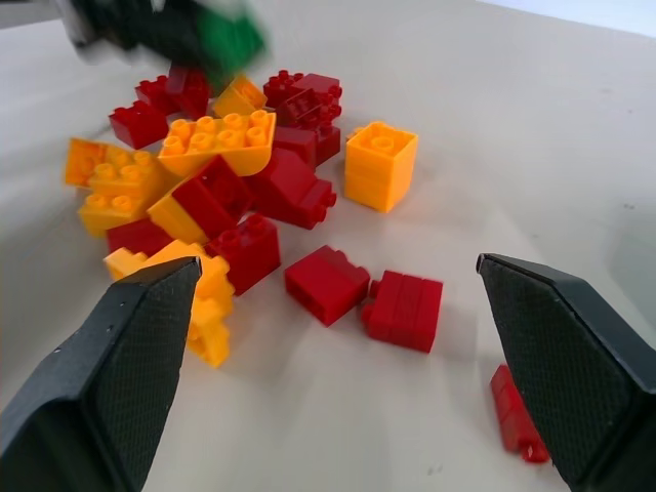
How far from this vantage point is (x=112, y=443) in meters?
0.06

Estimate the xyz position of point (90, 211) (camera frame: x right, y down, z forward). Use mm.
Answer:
(-124, -18, 216)

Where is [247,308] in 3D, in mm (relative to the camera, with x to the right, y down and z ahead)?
(-35, 30, 193)

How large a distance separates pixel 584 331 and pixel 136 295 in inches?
2.98

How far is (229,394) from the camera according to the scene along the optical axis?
16.2cm

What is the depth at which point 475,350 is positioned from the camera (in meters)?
0.17

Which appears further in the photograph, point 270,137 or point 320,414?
point 270,137

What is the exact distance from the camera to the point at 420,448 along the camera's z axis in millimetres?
144

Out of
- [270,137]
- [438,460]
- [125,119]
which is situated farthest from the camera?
[125,119]

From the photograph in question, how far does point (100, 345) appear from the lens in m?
0.06

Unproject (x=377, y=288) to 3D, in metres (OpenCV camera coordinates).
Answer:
(0.026, 0.020, 0.188)

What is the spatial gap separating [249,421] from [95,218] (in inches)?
5.53

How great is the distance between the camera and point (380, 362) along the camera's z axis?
0.559ft

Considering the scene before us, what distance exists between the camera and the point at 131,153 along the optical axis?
0.773ft

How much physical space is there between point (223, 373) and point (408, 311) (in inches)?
3.21

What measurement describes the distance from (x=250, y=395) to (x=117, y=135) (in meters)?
0.24

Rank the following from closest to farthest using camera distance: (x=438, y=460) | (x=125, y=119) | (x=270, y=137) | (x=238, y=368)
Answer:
1. (x=438, y=460)
2. (x=238, y=368)
3. (x=270, y=137)
4. (x=125, y=119)

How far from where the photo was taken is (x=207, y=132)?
22.1 centimetres

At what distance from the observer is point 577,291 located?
0.237 ft

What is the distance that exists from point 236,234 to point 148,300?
0.381 feet

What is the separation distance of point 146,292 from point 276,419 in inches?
3.97

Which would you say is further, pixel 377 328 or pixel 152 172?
pixel 152 172
